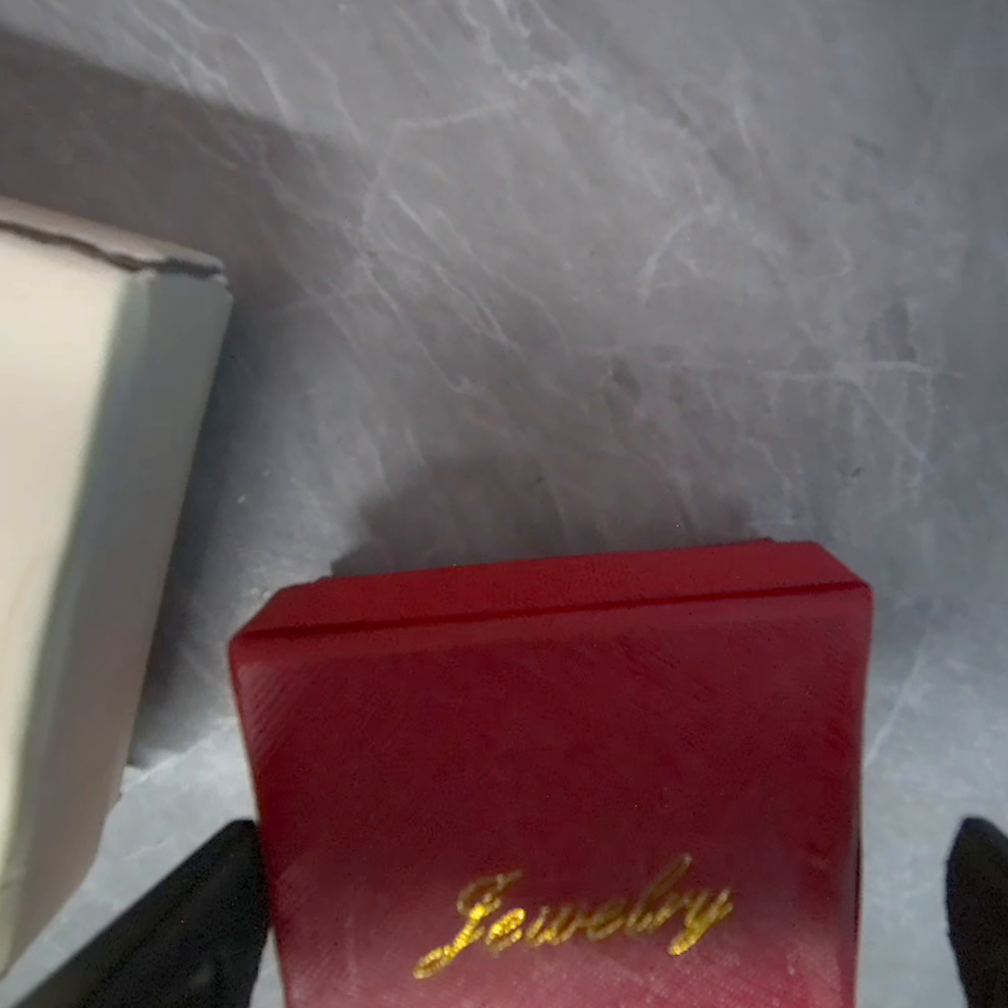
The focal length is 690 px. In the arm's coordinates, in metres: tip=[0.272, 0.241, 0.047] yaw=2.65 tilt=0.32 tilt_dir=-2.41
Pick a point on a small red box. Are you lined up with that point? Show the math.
Small red box: pixel (556, 750)
Spot straight below the gripper: (610, 857)
Offset right in the image ≈ -0.007 m
Offset up in the image ≈ 0.018 m
Image right, in the arm's axes = (cos(yaw), sin(yaw)) = (cos(2.65), sin(2.65)) = (-0.882, 0.472)
Image up, in the arm's axes = (-sin(yaw), cos(yaw)) = (-0.472, -0.882)
Move = offset right × image right + offset up × image up = -0.007 × (-0.882, 0.472) + 0.018 × (-0.472, -0.882) = (-0.002, -0.019) m
New position = tip + move = (0.272, 0.241) + (-0.002, -0.019) = (0.270, 0.222) m
Length of the move = √((-0.002)² + (-0.019)²) = 0.019 m
Lined up (within 0.02 m)? 0.019 < 0.02, so yes
